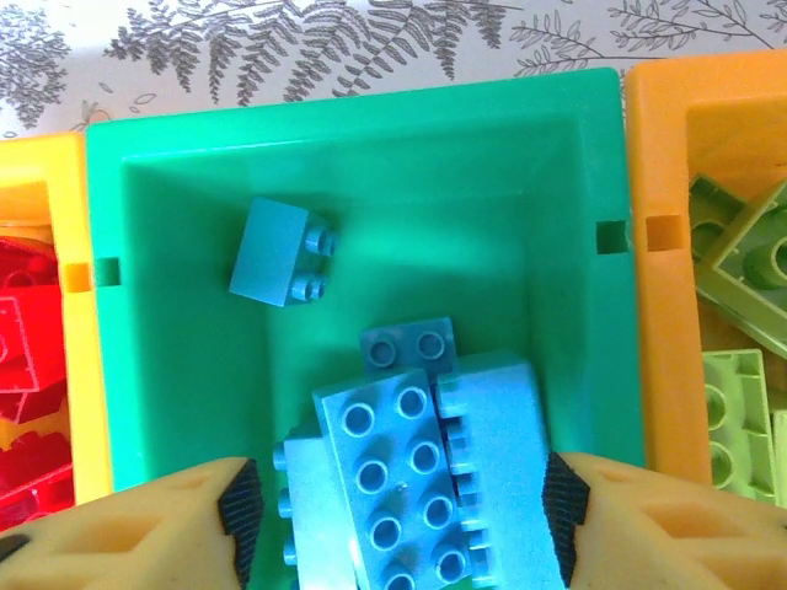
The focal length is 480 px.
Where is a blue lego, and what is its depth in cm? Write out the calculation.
Position in the image: (288, 242)
Edge pixels: (273, 303), (297, 208)
Apparent span = sqrt((297 - 273)**2 + (303 - 208)**2) = 98 px
Physical span ~ 3.1 cm
Distance from the camera = focal length * physical span / apparent span = 480 * 3.1 / 98 = 15.2 cm
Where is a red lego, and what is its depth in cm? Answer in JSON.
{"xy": [42, 491], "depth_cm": 14.8}
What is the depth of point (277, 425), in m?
0.180
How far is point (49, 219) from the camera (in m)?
0.165
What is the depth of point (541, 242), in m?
0.144
